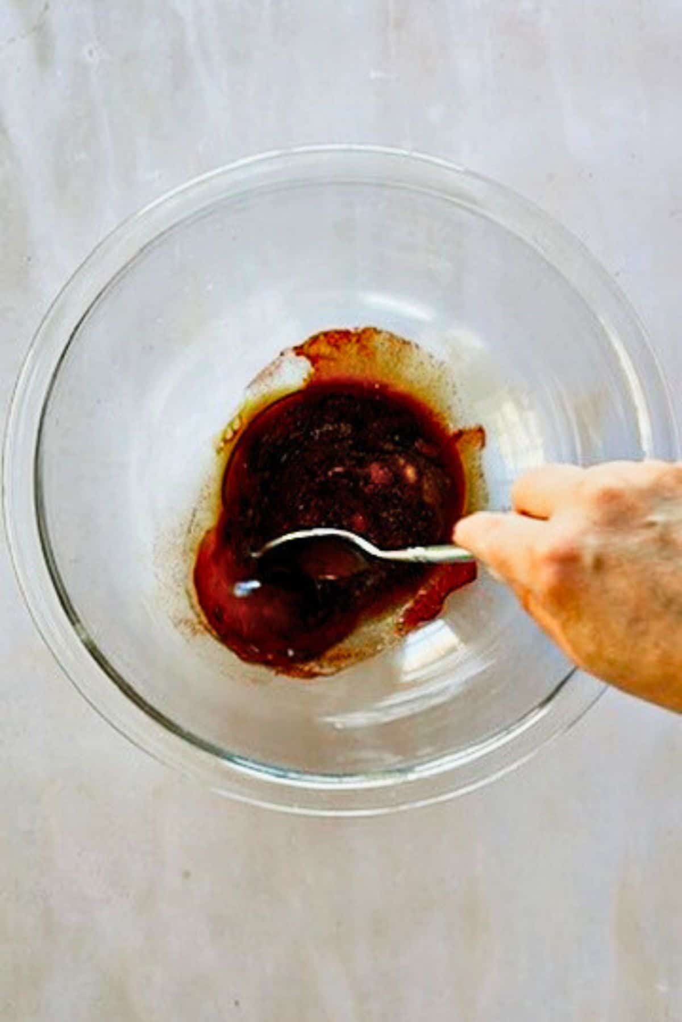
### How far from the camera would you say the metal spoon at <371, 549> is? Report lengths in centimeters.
84.3

